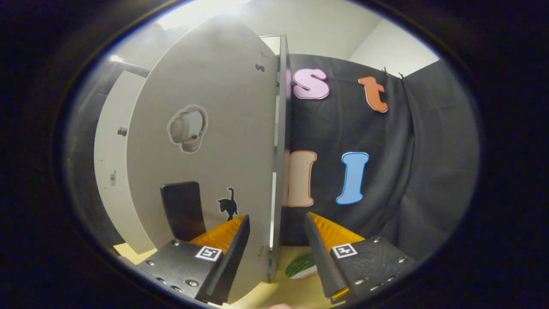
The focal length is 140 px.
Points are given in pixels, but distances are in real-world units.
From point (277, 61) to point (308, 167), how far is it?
519 mm

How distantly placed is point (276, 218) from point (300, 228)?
0.499 m

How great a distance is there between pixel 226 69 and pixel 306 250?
3.083 feet

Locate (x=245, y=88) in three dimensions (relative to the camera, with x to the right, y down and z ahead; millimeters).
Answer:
(-46, -123, 188)

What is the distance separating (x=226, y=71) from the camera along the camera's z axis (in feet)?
0.467

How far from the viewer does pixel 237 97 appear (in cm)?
17.5

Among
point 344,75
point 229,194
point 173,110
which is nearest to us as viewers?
point 173,110

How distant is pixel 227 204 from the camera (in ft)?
0.536

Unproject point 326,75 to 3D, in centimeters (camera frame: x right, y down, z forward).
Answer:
(28.5, -51.8, 60.2)

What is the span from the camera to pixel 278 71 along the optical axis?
0.287 m

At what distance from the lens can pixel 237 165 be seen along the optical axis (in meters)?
0.186

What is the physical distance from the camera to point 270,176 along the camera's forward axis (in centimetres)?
28.7

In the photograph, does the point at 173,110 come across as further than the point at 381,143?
No

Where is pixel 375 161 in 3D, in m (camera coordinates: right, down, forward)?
(0.549, 0.024, 0.609)

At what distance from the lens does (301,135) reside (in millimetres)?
634

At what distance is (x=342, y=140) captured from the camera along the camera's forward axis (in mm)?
620

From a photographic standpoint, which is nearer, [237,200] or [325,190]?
[237,200]

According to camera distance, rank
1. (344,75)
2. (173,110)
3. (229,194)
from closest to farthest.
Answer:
(173,110), (229,194), (344,75)

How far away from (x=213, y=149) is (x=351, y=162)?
0.667 meters

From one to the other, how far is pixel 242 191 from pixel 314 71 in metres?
0.785

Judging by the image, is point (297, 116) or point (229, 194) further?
point (297, 116)

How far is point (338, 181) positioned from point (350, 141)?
23.9 cm

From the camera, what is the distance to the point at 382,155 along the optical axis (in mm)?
599
